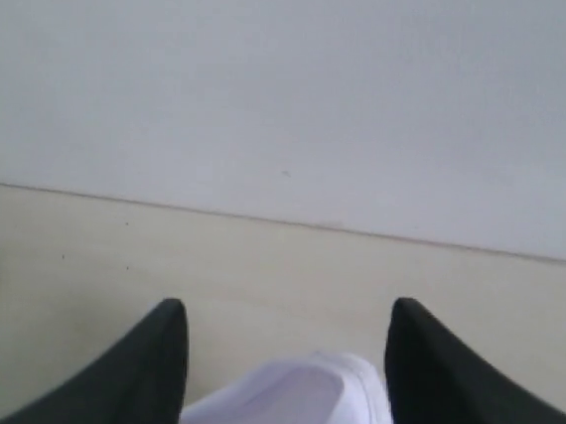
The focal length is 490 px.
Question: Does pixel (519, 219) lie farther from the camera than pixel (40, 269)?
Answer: no

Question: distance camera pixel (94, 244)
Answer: 39.8 cm

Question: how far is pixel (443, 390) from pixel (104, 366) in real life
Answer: 5.7 cm

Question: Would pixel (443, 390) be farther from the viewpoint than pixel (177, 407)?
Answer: no

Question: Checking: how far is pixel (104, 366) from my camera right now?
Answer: 8.4 cm

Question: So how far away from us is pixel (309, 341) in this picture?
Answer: 30.6 cm

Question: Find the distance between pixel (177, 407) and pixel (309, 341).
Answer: 20.8 cm

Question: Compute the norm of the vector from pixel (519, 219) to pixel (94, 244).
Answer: 31.0 cm

